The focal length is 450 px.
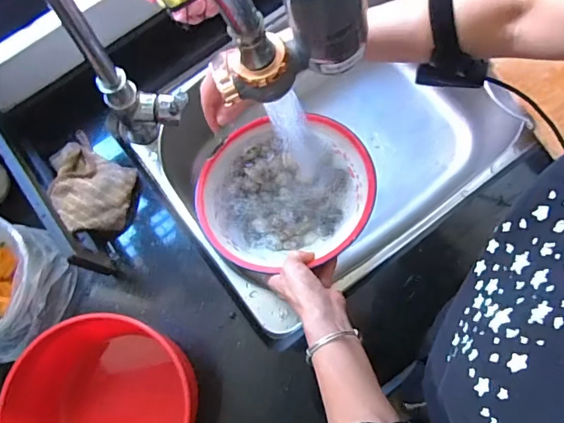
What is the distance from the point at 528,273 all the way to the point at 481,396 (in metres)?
0.086

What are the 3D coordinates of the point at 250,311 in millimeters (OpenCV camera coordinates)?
(-43, 134, 601)

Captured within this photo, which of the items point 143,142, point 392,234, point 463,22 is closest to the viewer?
point 463,22

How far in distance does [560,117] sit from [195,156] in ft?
1.871

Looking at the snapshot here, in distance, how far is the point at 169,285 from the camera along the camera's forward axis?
2.003ft

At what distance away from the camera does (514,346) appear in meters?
0.254

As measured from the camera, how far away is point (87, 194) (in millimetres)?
590

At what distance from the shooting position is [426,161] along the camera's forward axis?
0.866 meters

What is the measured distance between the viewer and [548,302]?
0.254 m

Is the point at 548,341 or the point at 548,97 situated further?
the point at 548,97

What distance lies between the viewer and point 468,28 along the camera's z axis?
42.3cm

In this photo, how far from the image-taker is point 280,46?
1.292 ft

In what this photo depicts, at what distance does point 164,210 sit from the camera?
0.634 meters

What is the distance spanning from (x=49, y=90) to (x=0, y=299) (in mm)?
285

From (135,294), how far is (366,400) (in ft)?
1.151

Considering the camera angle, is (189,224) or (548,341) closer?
(548,341)

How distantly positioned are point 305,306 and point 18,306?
33.8 centimetres

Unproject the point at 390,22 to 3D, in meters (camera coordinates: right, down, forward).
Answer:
(0.103, -0.179, 0.441)

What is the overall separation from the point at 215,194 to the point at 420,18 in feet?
1.093

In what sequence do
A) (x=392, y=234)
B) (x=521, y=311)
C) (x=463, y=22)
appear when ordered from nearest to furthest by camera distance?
(x=521, y=311) < (x=463, y=22) < (x=392, y=234)

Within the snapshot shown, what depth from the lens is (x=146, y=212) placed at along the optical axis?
64.0cm

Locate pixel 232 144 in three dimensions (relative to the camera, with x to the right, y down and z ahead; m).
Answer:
(-0.069, -0.093, 0.634)
